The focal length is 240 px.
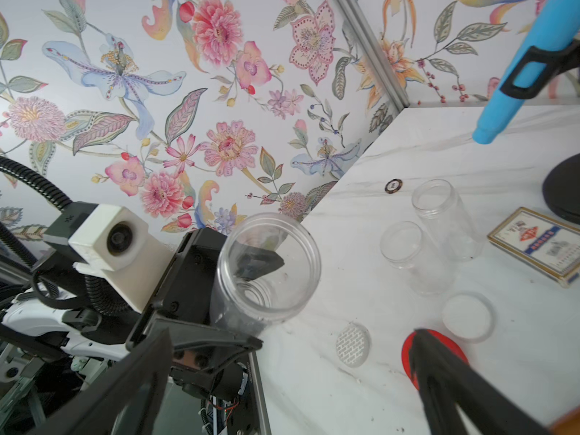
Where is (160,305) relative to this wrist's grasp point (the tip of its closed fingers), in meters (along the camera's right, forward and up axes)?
(-0.099, 0.088, -0.014)

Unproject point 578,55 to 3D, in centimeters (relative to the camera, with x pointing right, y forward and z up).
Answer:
(26.4, 21.6, 13.8)

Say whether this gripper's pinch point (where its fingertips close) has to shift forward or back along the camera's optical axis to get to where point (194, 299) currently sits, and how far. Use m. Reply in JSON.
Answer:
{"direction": "forward", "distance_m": 0.109}

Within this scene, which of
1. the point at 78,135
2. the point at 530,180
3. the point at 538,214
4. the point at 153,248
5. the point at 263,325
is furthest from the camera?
the point at 78,135

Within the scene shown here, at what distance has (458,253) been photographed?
1.172ft

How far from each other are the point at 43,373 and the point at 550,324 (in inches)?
26.66

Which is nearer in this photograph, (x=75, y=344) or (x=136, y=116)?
(x=75, y=344)

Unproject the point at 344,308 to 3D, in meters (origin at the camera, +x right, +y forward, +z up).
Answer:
(0.102, 0.461, -0.158)

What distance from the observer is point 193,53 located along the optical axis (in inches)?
22.81

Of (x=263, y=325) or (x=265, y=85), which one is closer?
(x=263, y=325)

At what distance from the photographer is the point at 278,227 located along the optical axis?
0.128m

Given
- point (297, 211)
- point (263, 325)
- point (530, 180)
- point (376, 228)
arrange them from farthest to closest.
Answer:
point (297, 211)
point (376, 228)
point (530, 180)
point (263, 325)

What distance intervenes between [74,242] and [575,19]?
40.4 cm

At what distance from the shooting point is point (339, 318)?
1.489ft

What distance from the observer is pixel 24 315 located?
1.065ft

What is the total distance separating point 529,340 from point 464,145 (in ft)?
1.148

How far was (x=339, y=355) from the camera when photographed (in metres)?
0.405

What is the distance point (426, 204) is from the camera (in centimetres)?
32.1

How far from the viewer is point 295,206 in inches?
31.63

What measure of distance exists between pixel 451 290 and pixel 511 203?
15.3 centimetres

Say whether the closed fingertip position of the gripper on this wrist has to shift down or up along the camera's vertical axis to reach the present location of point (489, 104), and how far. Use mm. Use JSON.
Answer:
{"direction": "up", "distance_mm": 171}

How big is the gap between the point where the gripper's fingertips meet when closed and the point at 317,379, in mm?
382

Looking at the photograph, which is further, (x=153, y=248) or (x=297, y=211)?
(x=297, y=211)

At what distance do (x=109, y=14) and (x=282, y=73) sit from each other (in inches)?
15.68

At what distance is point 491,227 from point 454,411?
37.8 centimetres

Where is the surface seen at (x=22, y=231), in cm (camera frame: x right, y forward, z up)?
(-65.5, 59.9, -3.3)

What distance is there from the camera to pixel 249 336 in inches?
6.03
